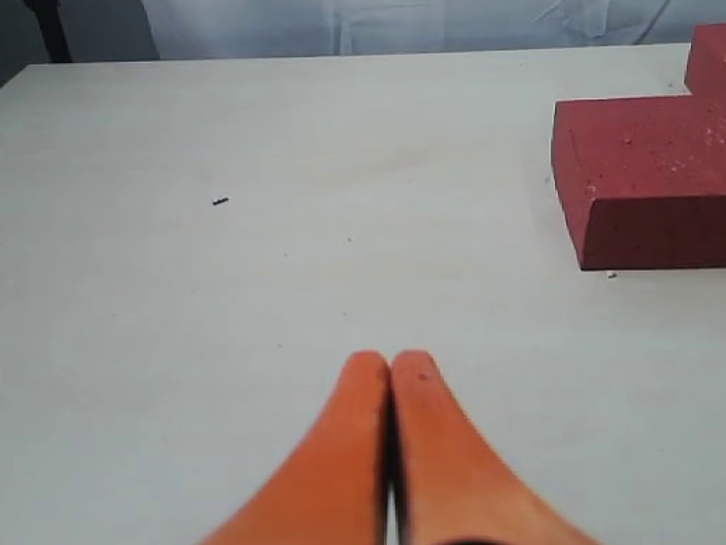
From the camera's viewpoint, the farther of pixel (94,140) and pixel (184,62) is pixel (184,62).
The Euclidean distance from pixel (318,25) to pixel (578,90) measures 28.3 centimetres.
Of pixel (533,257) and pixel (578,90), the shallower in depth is pixel (533,257).
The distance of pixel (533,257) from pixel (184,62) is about 43.9 centimetres.
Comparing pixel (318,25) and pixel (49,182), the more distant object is pixel (318,25).
